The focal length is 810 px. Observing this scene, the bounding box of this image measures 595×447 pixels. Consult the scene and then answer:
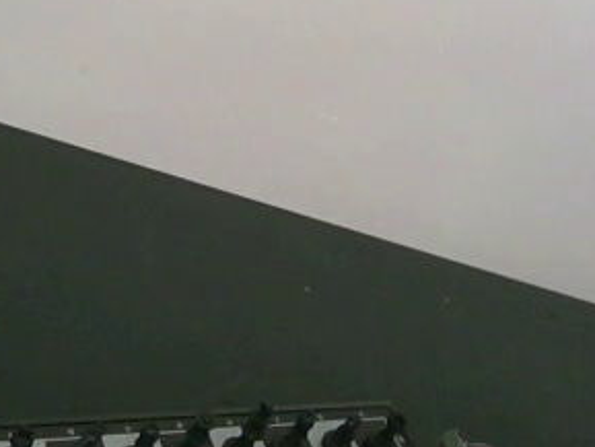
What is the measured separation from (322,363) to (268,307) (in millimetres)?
55

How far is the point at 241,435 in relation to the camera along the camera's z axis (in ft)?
1.438

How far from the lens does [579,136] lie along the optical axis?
0.712 meters

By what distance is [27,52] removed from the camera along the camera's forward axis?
1.989 feet

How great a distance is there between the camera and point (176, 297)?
1.793 ft

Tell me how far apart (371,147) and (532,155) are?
0.453 ft

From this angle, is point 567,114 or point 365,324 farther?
point 567,114

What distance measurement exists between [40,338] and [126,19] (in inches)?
10.36

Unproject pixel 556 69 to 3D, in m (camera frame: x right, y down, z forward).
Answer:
(0.202, -0.122, 0.669)

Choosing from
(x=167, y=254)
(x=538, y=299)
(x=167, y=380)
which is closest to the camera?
(x=167, y=380)

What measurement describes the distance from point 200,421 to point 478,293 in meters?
0.379

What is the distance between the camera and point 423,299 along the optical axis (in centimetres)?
67.8

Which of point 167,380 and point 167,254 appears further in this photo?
point 167,254

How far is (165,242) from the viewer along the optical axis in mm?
590

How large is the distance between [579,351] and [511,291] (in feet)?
0.240

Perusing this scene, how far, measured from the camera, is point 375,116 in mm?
677

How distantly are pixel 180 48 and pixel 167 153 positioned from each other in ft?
0.319

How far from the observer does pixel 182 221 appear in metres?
0.618

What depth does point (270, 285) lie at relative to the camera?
604mm

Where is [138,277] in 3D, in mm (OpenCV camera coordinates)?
(-109, 37, 546)

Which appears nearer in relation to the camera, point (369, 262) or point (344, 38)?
point (344, 38)

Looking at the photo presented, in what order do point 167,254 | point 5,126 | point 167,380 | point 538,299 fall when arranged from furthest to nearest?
point 538,299, point 5,126, point 167,254, point 167,380

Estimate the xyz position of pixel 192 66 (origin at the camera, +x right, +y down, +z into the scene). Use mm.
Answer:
(-83, -124, 631)
